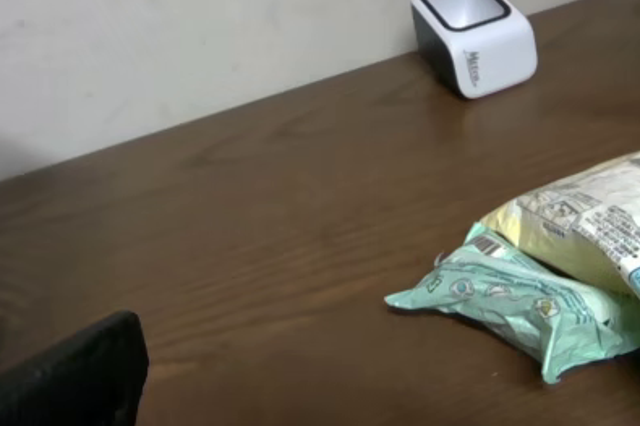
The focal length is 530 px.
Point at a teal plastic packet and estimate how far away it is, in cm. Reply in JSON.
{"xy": [576, 324], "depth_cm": 24.2}
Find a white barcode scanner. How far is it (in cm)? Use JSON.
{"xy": [475, 36], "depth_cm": 47.7}
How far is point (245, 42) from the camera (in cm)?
55.8
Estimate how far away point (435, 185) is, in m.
0.402
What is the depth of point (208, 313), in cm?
33.0
